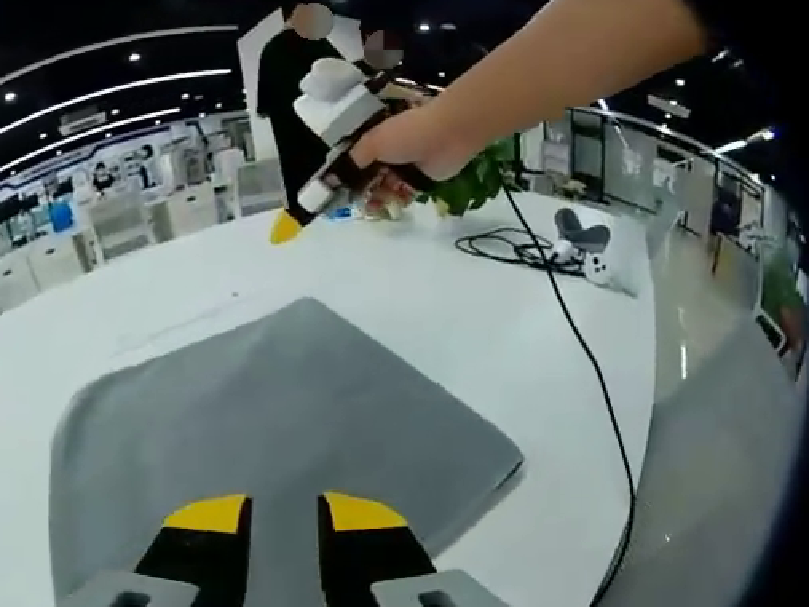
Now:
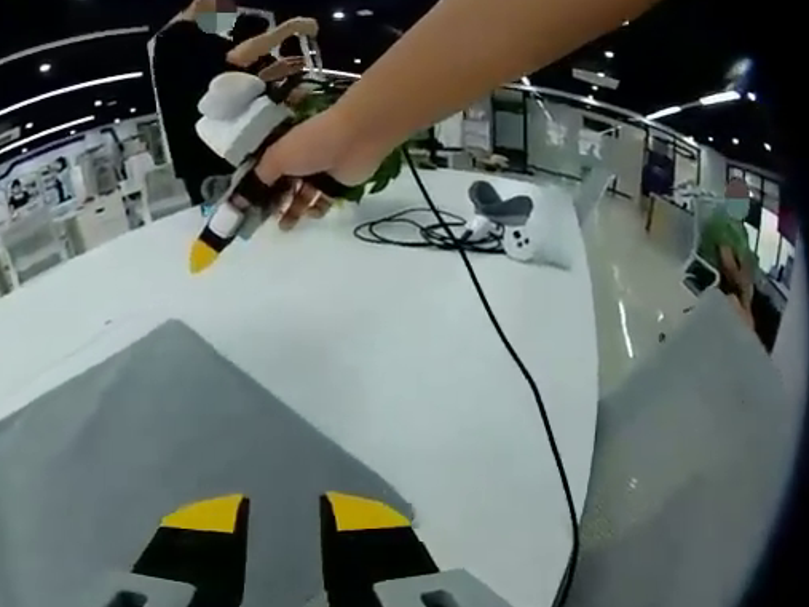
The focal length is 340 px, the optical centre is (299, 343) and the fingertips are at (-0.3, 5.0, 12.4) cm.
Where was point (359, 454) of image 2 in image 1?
[486, 419]
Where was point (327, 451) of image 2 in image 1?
[465, 417]
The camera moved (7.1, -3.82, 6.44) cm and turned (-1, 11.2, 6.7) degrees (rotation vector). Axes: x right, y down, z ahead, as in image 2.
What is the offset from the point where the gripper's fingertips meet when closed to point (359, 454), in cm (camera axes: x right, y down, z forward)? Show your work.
In image 1: (486, 419)
Lens distortion: significant, but it mostly cancels in the depth
Corrected for the turn = (486, 419) rotated by (1, -11.2, -6.7) degrees = (413, 390)
Shift in y = 390 - 454 = -64 px
Pixels from centre = 390 - 343 = 47 px
Depth = (focal length · move down - pixels from centre · move ahead) / shift = (340 · (-3.82) - 47 · 6.44) / (-64) = (-1298.8 - 302.68) / (-64) = -1601.48 / (-64) = 25.0 cm
Right of the camera ≈ 4.7 cm
Down from the camera ≈ 8.5 cm
Offset = (right, down, depth) - fingertips = (4.7, 8.5, 25.0) - (-0.3, 5.0, 12.4) = (5.0, 3.5, 12.6) cm
Between the fingers? no
